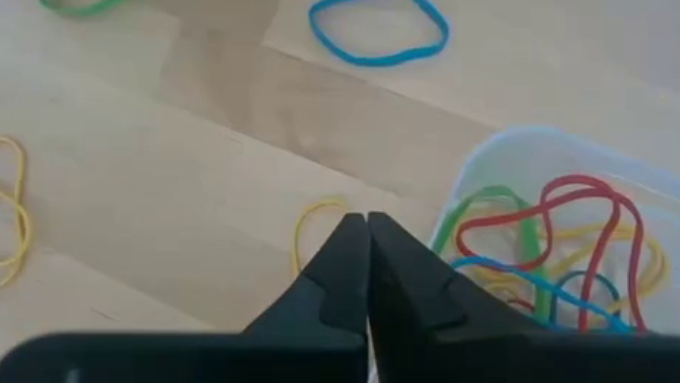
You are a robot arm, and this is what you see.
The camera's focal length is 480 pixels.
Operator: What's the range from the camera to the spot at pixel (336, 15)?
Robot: 24.5 centimetres
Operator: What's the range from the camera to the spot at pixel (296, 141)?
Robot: 23.9 centimetres
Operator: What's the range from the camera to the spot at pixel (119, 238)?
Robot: 24.2 centimetres
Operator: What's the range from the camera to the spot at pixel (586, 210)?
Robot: 22.2 centimetres
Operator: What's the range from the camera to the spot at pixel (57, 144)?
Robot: 25.2 centimetres
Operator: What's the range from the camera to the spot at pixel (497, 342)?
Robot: 4.5 centimetres
